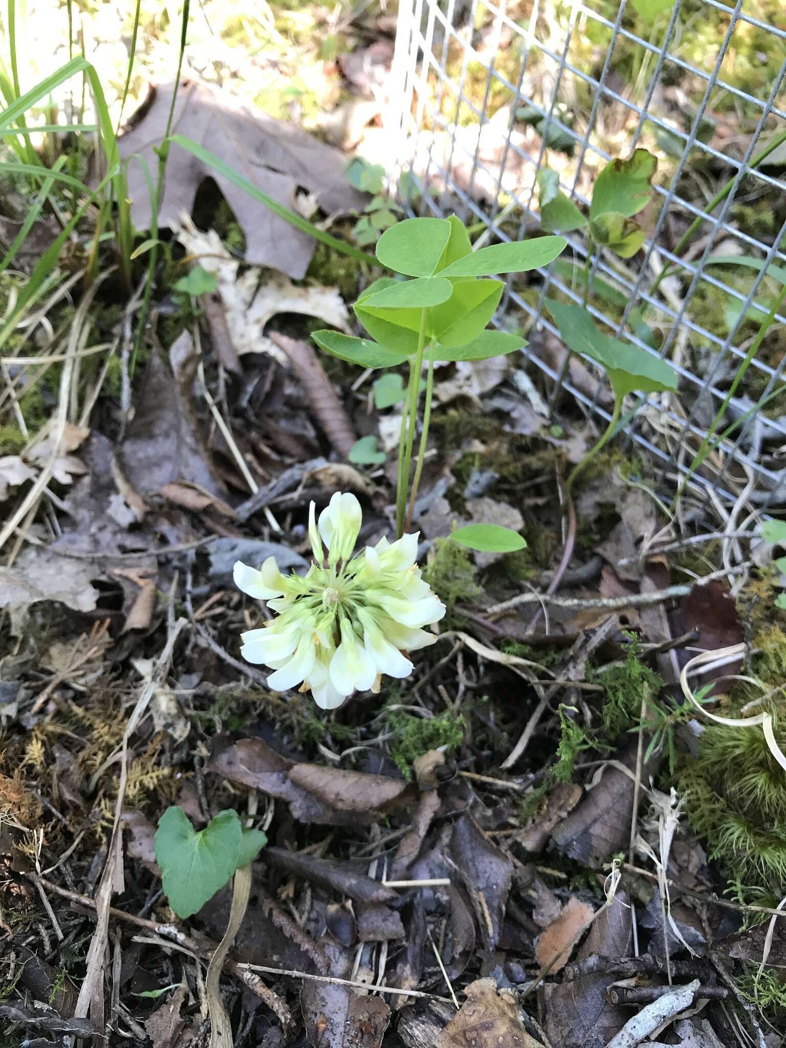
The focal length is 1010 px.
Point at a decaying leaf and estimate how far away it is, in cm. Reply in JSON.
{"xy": [248, 158], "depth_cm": 34.1}
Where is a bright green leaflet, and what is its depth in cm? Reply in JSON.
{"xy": [612, 353], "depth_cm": 25.7}
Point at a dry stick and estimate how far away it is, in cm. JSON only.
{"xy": [614, 601], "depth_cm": 26.7}
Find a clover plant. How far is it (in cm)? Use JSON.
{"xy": [432, 317], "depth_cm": 23.2}
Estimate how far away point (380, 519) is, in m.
0.288
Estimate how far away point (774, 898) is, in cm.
22.6
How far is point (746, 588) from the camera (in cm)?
26.9
